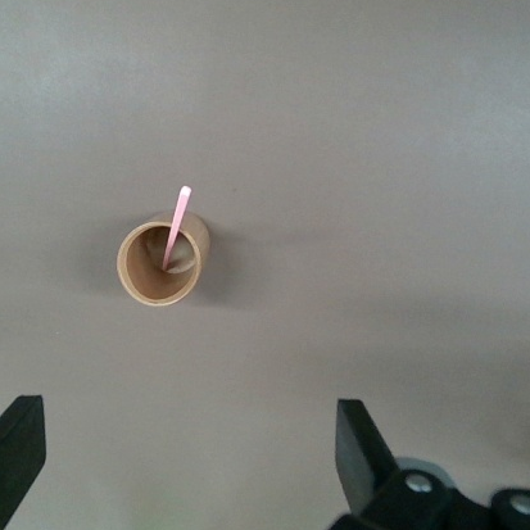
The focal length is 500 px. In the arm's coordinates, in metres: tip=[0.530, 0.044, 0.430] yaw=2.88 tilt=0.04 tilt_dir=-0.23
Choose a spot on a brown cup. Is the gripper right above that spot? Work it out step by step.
Brown cup: pixel (158, 263)
Where the gripper would land: (230, 236)
Gap right in the picture ≈ -0.084 m
Gap up in the picture ≈ -0.028 m
Picture right, in the arm's axes = (cos(yaw), sin(yaw)) = (cos(2.88), sin(2.88)) = (-0.966, 0.259)
Picture up, in the arm's axes = (-sin(yaw), cos(yaw)) = (-0.259, -0.966)
Move = gap right × picture right + gap up × picture up = -0.084 × (-0.966, 0.259) + (-0.028) × (-0.259, -0.966) = (0.088, 0.005) m
Target = tip + move = (0.530, 0.044) + (0.088, 0.005) = (0.618, 0.049) m
Length of the move = √(0.088² + 0.005²) = 0.088 m
Lined up (within 0.02 m)? 0.088 ≥ 0.02, so no
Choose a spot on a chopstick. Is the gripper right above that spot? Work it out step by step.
Chopstick: pixel (182, 203)
Where the gripper would land: (230, 236)
Gap right in the picture ≈ -0.033 m
Gap up in the picture ≈ 0.052 m
Picture right, in the arm's axes = (cos(yaw), sin(yaw)) = (cos(2.88), sin(2.88)) = (-0.966, 0.259)
Picture up, in the arm's axes = (-sin(yaw), cos(yaw)) = (-0.259, -0.966)
Move = gap right × picture right + gap up × picture up = -0.033 × (-0.966, 0.259) + 0.052 × (-0.259, -0.966) = (0.018, -0.059) m
Target = tip + move = (0.530, 0.044) + (0.018, -0.059) = (0.548, -0.015) m
Length of the move = √(0.018² + (-0.059)²) = 0.062 m
Lined up (within 0.02 m)? 0.062 ≥ 0.02, so no
